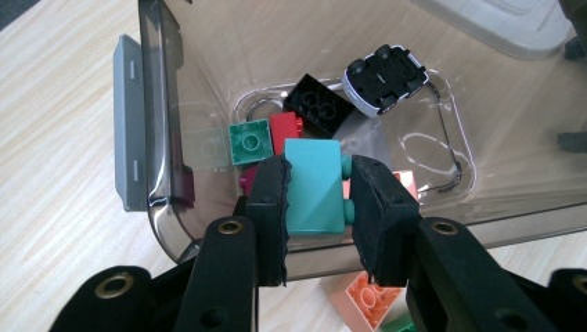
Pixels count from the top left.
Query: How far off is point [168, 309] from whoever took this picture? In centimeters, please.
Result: 6.3 centimeters
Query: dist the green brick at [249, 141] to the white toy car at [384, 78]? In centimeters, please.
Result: 11.1 centimeters
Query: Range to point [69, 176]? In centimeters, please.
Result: 24.4 centimeters
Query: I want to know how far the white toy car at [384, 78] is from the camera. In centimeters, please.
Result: 22.2 centimeters
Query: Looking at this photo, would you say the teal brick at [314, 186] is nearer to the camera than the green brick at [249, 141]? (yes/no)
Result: yes
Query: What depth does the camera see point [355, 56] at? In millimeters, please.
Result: 277 millimeters
